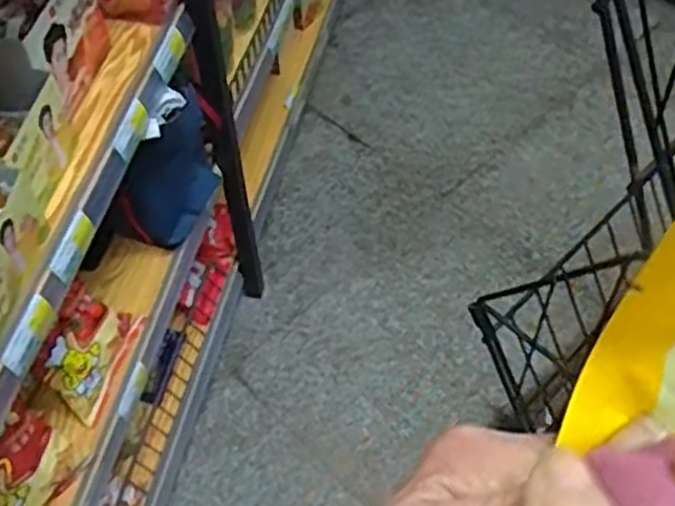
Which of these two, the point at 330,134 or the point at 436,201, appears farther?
the point at 330,134

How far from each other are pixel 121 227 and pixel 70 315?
0.276m

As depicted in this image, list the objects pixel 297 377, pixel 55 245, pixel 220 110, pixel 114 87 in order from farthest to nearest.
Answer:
pixel 297 377, pixel 220 110, pixel 114 87, pixel 55 245

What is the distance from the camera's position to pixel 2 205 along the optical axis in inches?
29.43

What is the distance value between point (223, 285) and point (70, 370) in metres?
0.497

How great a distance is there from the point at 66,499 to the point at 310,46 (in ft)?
4.257

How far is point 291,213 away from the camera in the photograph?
1745 mm

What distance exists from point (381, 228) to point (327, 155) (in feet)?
0.908

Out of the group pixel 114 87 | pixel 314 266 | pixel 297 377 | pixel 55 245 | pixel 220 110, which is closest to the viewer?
pixel 55 245

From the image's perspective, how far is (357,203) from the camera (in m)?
1.771

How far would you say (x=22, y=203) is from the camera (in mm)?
771

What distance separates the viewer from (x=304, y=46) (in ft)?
6.325

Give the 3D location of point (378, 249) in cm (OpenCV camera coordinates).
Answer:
(8.5, -0.8, 166.7)

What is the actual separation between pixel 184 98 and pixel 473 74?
1089 mm

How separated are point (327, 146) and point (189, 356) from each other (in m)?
0.734

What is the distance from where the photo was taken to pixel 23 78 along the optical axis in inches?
32.91

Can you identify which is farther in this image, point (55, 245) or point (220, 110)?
point (220, 110)

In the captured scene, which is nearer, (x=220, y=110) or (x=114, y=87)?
(x=114, y=87)

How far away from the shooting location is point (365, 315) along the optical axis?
5.063ft

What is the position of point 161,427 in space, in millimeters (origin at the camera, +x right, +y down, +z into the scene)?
(-287, 285, 1291)

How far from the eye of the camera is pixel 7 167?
75.1 centimetres

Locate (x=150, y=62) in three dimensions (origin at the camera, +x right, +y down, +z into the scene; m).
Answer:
(-0.231, -0.236, 0.980)

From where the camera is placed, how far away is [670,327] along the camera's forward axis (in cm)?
19.6
